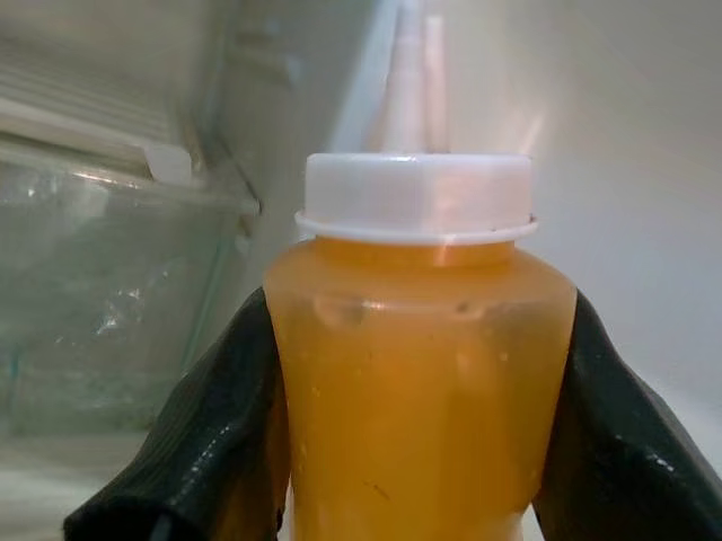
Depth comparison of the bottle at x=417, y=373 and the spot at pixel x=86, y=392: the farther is the spot at pixel x=86, y=392.
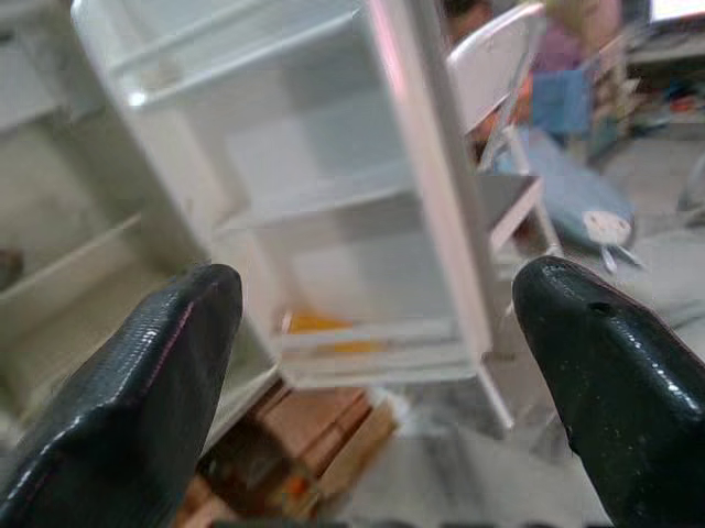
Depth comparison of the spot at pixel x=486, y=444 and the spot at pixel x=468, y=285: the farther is the spot at pixel x=486, y=444.
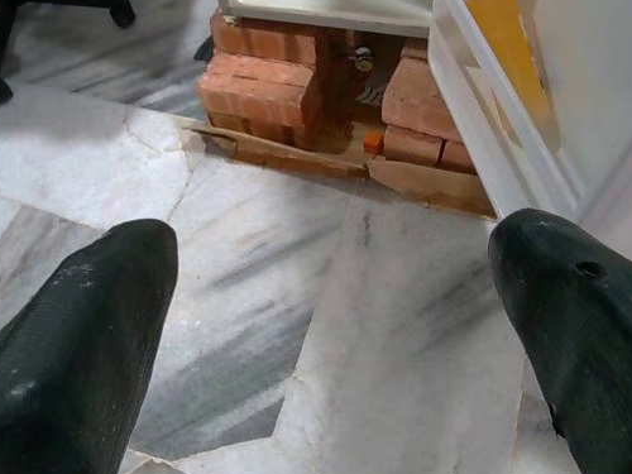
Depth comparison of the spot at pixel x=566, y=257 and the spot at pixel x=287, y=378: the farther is the spot at pixel x=287, y=378.
